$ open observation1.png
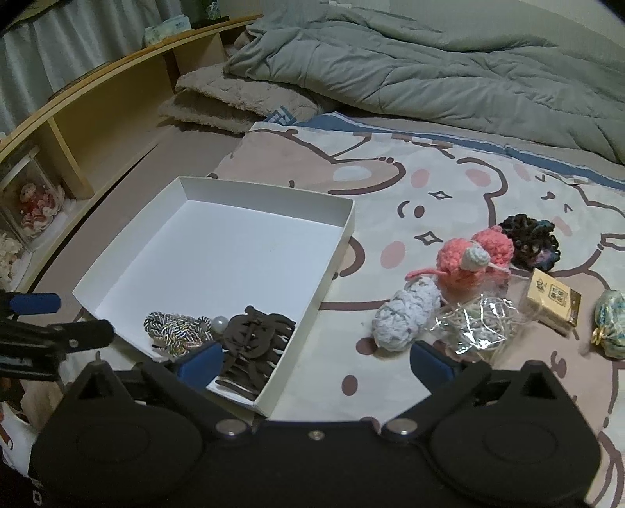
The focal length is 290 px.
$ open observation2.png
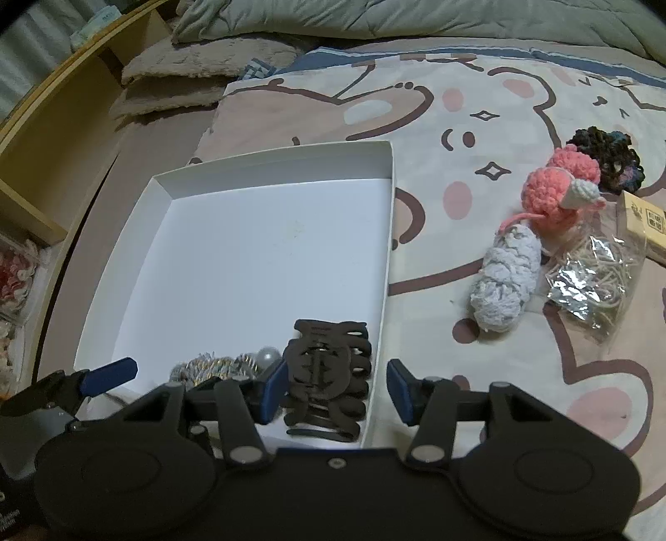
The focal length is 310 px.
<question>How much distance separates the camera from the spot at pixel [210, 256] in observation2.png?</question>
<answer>316 mm.</answer>
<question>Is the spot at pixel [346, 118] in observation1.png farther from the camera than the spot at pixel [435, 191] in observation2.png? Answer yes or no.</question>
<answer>Yes.</answer>
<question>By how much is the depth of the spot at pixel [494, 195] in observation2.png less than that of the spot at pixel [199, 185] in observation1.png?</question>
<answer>187 mm.</answer>
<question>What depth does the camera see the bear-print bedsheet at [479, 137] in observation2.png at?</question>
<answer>288 mm.</answer>
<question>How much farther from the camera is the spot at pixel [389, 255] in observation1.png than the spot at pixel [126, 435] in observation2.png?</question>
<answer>296 mm.</answer>
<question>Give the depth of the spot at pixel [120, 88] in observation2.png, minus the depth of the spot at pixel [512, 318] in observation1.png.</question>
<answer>477 mm.</answer>
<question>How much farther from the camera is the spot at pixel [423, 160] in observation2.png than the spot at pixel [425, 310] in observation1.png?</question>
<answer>48 mm.</answer>
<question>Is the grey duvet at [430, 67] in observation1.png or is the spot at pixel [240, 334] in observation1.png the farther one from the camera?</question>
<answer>The grey duvet at [430, 67] in observation1.png.</answer>
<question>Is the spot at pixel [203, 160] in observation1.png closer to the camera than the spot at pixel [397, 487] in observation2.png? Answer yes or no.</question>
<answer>No.</answer>
